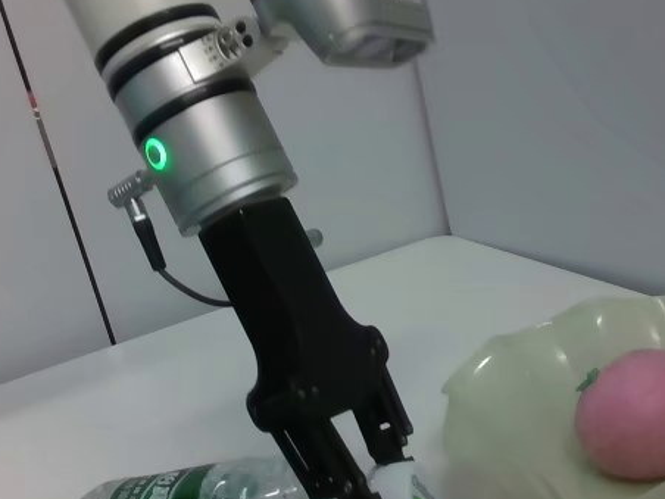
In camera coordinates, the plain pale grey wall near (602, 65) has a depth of 25 in.
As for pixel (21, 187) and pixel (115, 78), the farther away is pixel (21, 187).
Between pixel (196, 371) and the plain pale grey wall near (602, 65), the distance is 15 in.
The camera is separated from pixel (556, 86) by 27 in.
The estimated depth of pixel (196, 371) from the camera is 28 in.
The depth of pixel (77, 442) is 25 in.
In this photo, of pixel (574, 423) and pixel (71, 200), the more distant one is pixel (71, 200).
